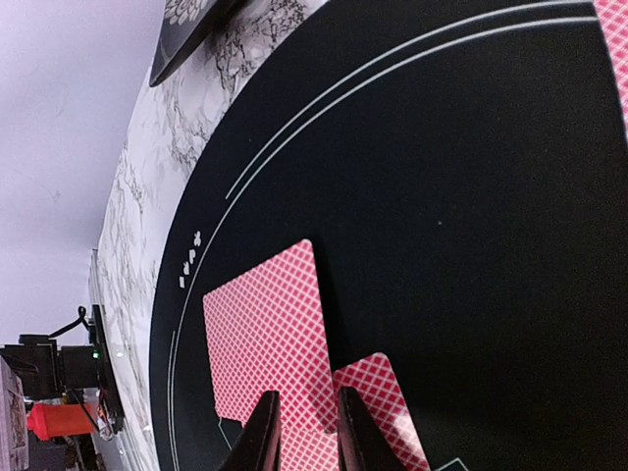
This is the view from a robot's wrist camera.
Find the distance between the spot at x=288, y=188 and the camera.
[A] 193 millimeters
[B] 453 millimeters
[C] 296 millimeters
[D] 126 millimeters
D
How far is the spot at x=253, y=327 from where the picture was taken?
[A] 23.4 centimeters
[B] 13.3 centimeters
B
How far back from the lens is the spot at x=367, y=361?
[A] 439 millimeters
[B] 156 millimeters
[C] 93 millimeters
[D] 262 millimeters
C
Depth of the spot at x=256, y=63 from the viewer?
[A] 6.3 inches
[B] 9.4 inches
A
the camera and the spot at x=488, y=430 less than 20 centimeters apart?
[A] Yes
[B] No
A
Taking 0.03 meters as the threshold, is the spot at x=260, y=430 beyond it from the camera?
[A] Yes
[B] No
A
